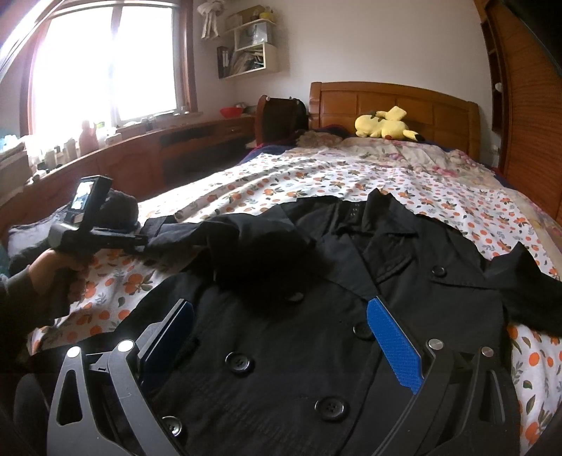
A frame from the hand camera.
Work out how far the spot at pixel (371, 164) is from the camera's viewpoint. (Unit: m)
0.887 m
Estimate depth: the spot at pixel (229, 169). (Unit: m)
0.929 m
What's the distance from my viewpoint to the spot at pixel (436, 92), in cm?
107.0 cm
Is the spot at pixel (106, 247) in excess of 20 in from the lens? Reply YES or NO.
NO
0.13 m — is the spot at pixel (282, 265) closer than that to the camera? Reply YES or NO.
NO
